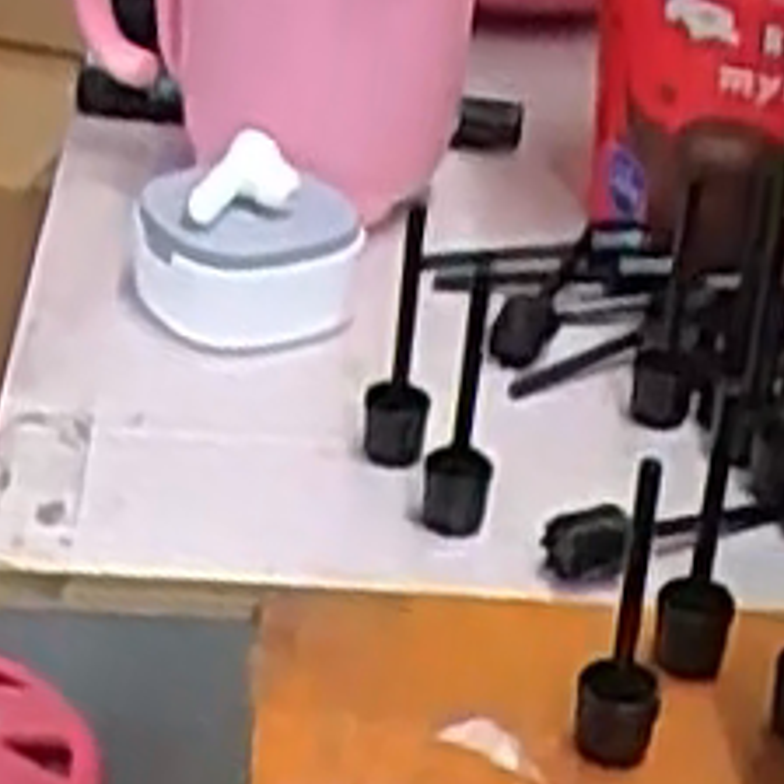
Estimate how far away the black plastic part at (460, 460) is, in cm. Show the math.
Edge pixels: (486, 274), (443, 536)
Real span: about 5.9 cm
Apparent span = sqrt((486 - 443)^2 + (536 - 274)^2) = 266 px
Focal length: about 2160 px
Depth = focal length * real span / apparent span = 2160 * 5.9 / 266 = 47.9 cm
